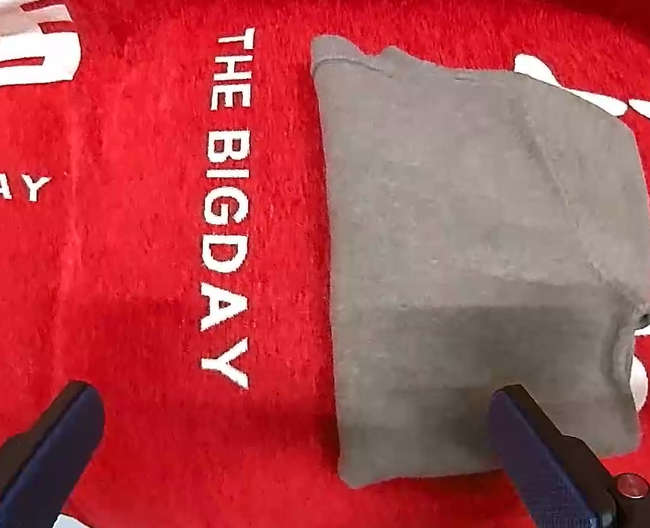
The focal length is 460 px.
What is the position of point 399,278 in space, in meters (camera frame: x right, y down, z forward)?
(0.045, 0.009, 0.272)

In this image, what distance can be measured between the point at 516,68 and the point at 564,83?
50 millimetres

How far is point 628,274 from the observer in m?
0.271

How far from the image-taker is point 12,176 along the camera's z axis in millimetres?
350

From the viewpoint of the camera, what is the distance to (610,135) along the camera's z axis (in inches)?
11.83

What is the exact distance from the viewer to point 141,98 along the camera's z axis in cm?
36.5

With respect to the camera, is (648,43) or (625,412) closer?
(625,412)

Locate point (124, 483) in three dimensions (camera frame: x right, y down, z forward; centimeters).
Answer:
(-15.6, 17.9, 30.9)

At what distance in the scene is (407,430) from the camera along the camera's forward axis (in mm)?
265

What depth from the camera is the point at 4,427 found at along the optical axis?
12.41 inches

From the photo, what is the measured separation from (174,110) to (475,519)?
41.1 centimetres

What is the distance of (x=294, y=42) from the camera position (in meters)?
0.362

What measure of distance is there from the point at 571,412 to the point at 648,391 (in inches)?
4.31

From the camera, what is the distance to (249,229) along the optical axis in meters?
0.329

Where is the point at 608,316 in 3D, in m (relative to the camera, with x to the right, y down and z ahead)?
(0.194, 0.037, 0.267)

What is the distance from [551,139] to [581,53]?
15.6 cm

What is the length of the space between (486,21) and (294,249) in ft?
0.920

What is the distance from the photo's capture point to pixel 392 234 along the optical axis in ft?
0.904

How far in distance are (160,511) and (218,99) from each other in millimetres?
342
